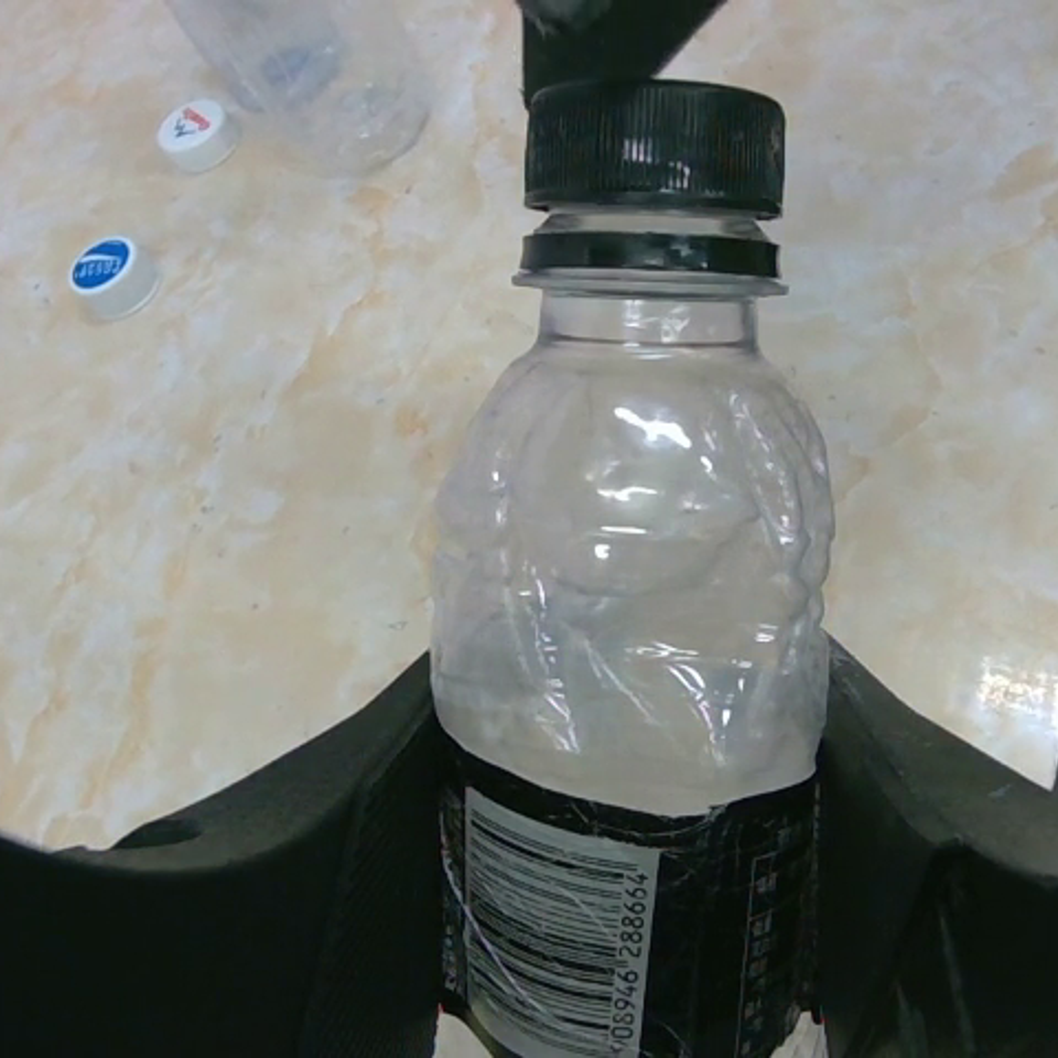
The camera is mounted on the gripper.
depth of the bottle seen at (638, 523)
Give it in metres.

0.100 metres

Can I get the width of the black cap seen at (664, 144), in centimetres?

1.2 centimetres

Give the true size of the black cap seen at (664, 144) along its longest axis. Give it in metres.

0.028 metres

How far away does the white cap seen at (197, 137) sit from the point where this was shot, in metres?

0.393 metres

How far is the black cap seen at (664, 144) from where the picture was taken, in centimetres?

9.7 centimetres

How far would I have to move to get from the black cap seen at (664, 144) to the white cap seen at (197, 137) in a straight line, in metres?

0.371 metres

